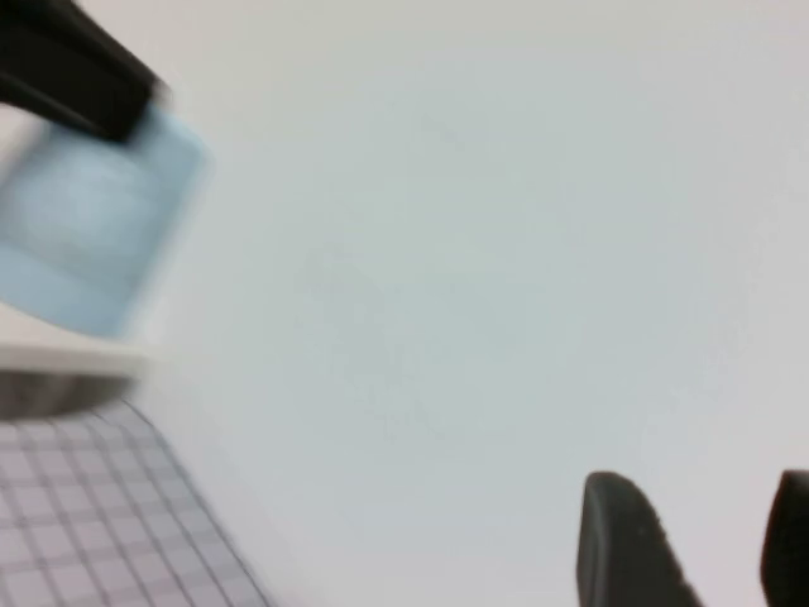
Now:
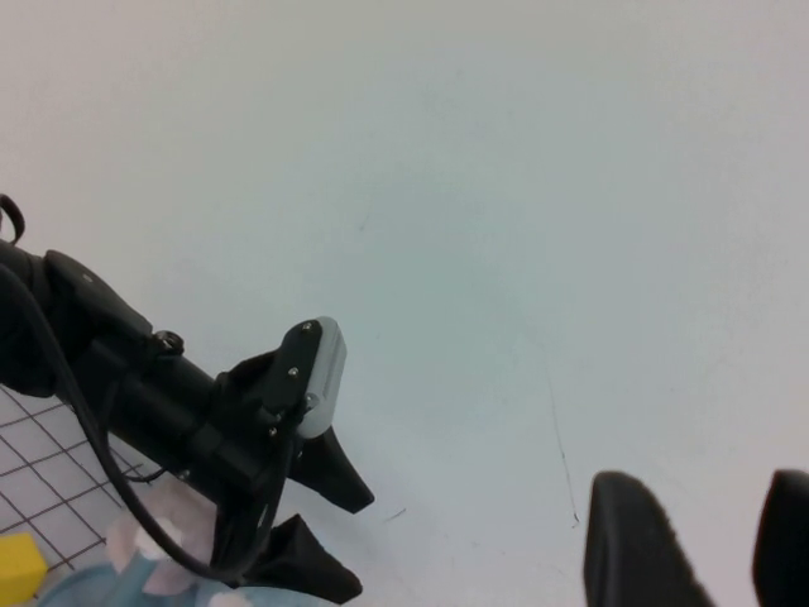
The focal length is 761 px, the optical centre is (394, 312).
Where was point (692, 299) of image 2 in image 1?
out of view
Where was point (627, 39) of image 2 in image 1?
out of view
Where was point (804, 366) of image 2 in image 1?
out of view
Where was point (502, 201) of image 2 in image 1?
[708, 451]
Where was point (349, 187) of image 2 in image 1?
[550, 414]
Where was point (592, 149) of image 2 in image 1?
[807, 414]
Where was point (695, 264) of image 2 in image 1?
out of view
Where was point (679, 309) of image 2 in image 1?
out of view
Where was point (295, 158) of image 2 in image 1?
[501, 381]
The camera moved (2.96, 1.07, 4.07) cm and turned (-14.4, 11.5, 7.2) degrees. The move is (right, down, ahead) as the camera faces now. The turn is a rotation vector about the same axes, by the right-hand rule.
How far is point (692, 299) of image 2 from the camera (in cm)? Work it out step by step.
Match in image 1: out of view, so can't triangulate
Depth by eye ≈ 42.2 cm
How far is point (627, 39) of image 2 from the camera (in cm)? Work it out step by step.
Match in image 1: out of view, so can't triangulate
Depth by eye ≈ 41.1 cm
